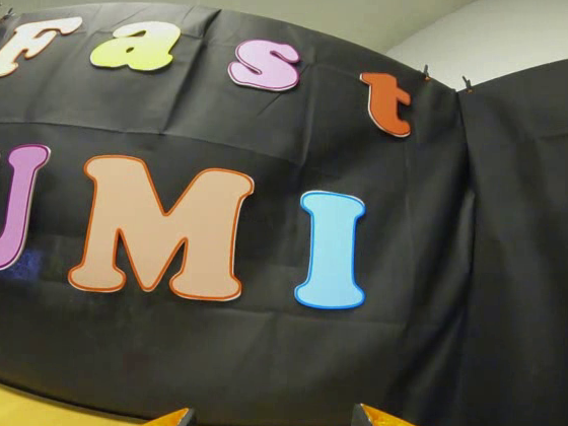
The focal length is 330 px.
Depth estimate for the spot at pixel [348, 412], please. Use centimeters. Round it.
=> Depth: 63 cm.
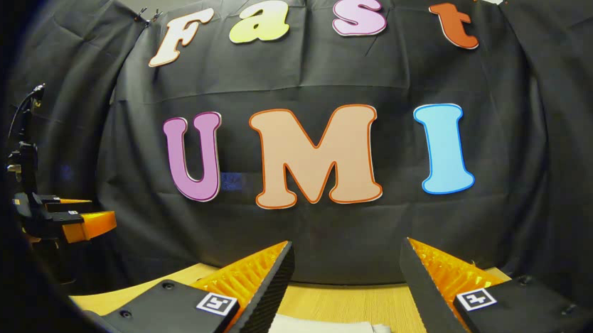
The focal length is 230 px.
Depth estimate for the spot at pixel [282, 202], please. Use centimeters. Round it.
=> Depth: 67 cm.
